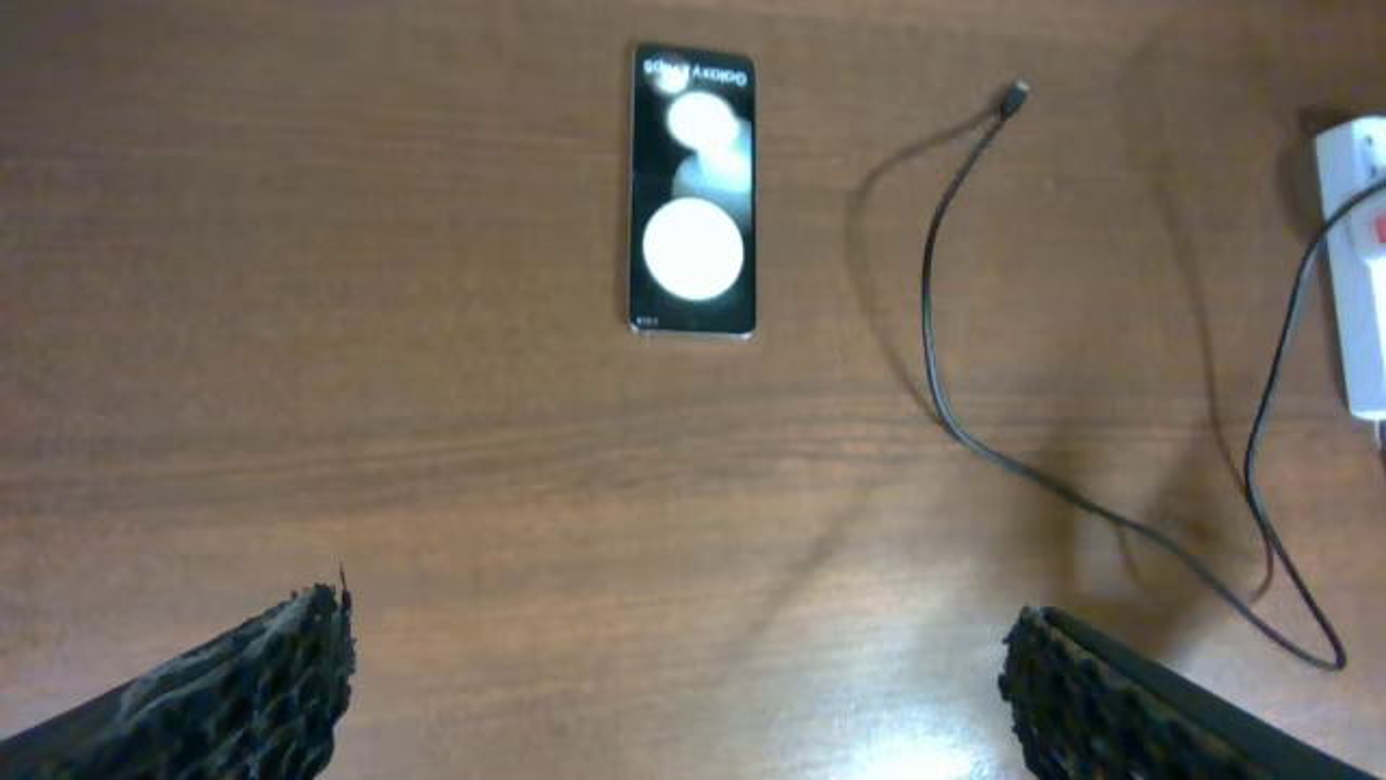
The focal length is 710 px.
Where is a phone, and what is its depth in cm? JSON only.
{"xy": [689, 250], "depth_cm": 38.9}
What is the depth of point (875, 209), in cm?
42.4
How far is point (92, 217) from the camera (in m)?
0.332
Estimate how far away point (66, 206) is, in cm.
33.0
